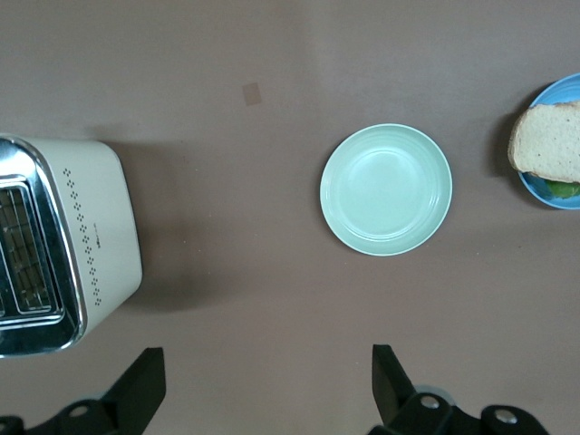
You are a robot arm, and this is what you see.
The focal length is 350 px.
Prompt: How much distance separates the camera from the surface at x=80, y=176? Give it in meters. Use a full sentence.
Response: The depth of the surface at x=80, y=176 is 0.416 metres.

Prompt: Estimate depth: the surface at x=322, y=175. Give it in meters. Use a full sentence.
Response: The depth of the surface at x=322, y=175 is 0.544 metres.

Prompt: In three-dimensional space, how far apart are the surface at x=411, y=101 and the surface at x=322, y=175? Give it in meters. Use a full sentence.
Response: distance from the surface at x=411, y=101 to the surface at x=322, y=175 is roughly 0.173 metres

Prompt: depth of the surface at x=493, y=367
Give it in meters. Use a full sentence.
Response: The surface at x=493, y=367 appears at a camera distance of 0.612 metres.

Prompt: What depth would a depth sensor at the camera report for the surface at x=411, y=101? Give it in meters. Use a full sentence.
Response: The surface at x=411, y=101 sits 0.524 metres from the camera.

